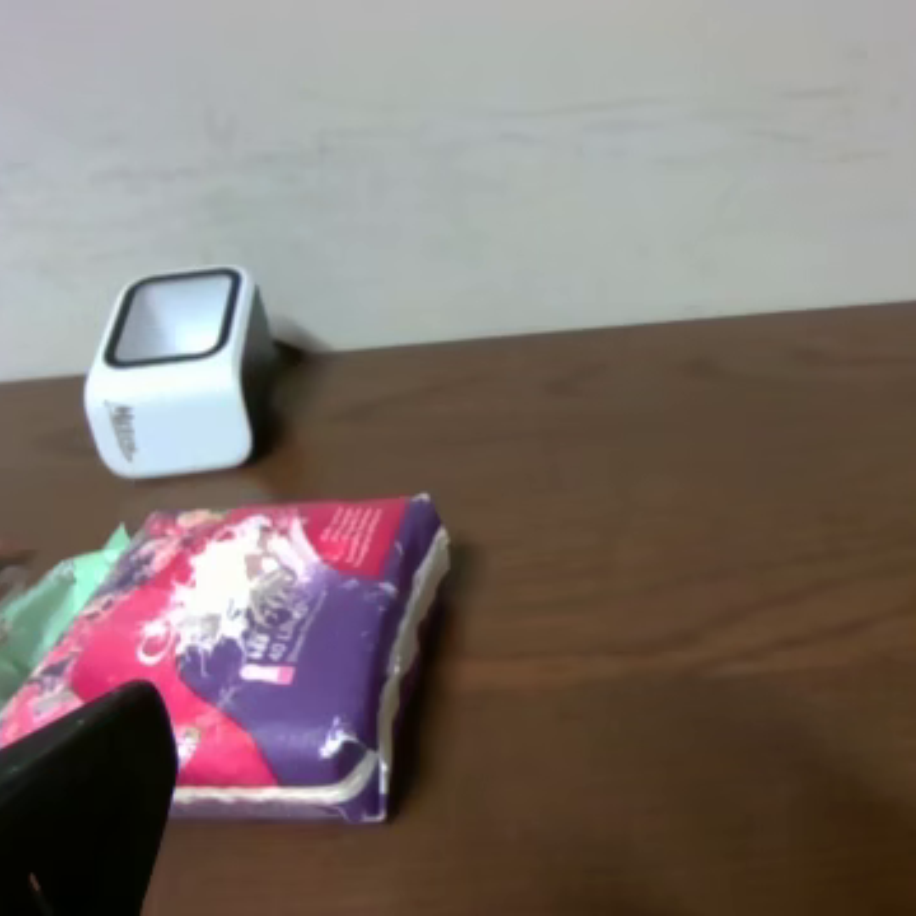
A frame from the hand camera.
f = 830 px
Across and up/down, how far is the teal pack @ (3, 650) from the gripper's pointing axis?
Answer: Left: 0.201 metres, down: 0.109 metres
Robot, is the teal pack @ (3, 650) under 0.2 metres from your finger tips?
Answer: No
